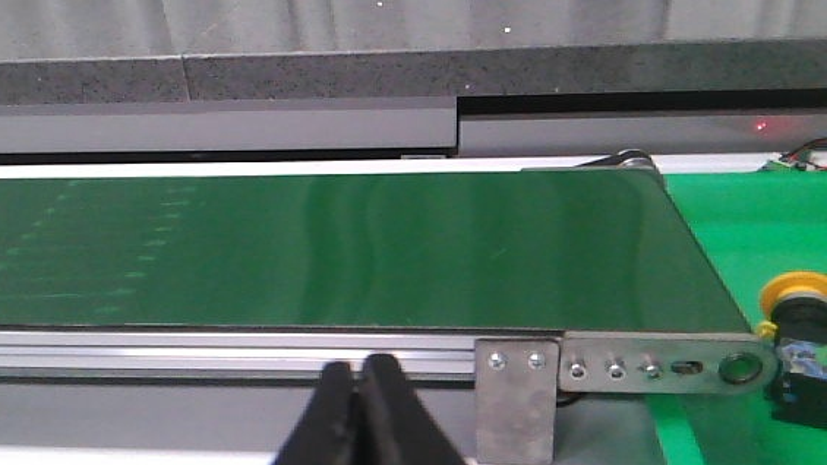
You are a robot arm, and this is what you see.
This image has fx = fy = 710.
Give your best guess for how wide the metal bracket is. Report lengths in centimeters.
3

please estimate depth for the button
Report lengths in centimeters.
34

